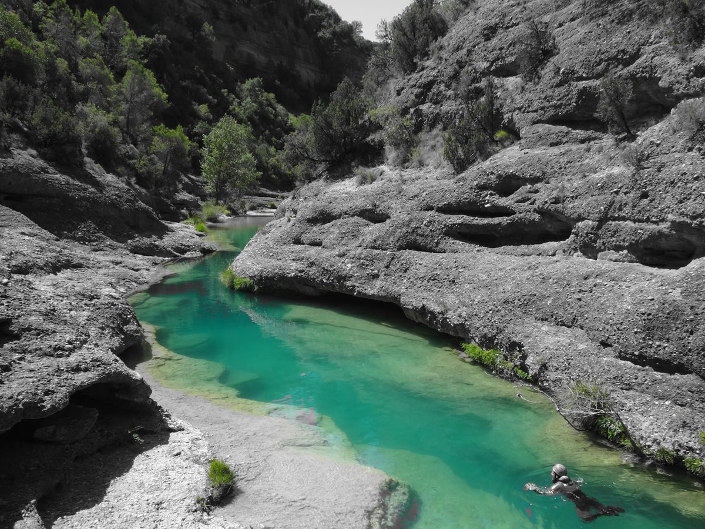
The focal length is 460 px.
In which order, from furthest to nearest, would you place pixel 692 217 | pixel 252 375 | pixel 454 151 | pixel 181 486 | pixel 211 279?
pixel 211 279 → pixel 454 151 → pixel 252 375 → pixel 692 217 → pixel 181 486

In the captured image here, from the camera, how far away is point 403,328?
16.5 metres

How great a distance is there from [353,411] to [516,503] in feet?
14.2

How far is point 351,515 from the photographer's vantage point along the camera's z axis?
24.1 ft

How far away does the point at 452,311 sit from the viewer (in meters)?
14.0

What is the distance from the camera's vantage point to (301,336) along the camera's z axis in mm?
16312

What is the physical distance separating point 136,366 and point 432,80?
17988 millimetres

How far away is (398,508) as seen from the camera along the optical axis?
759 centimetres

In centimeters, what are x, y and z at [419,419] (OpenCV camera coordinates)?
(152, 350, 1044)

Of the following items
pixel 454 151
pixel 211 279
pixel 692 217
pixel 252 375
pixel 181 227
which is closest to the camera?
pixel 692 217

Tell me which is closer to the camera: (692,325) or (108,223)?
(692,325)

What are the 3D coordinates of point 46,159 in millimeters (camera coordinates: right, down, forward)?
(-15999, -5476, 24094)

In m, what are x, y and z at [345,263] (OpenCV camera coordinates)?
(-0.29, -0.06, 18.25)

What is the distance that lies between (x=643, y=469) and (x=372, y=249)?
37.7 feet

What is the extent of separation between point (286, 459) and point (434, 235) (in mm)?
9900

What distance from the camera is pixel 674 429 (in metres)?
8.09

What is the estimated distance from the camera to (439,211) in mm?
16859

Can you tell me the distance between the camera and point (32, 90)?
27.6 meters

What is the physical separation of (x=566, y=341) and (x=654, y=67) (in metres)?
8.64

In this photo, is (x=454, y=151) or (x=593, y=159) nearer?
(x=593, y=159)

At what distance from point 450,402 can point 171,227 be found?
25.7m

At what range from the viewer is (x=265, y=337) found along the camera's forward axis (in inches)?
643

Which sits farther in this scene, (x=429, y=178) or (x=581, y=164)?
(x=429, y=178)
